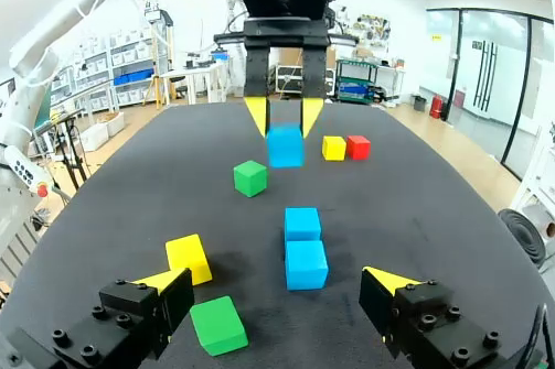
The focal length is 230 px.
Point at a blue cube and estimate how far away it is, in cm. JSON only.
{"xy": [306, 262], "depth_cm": 16.8}
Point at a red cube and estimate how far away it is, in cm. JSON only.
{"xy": [358, 144], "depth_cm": 36.0}
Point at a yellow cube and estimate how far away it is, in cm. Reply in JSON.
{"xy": [185, 252], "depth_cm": 16.7}
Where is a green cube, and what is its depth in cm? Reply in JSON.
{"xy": [217, 324], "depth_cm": 12.3}
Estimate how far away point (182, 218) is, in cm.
24.3
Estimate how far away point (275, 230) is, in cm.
23.7
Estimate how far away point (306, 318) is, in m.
0.158
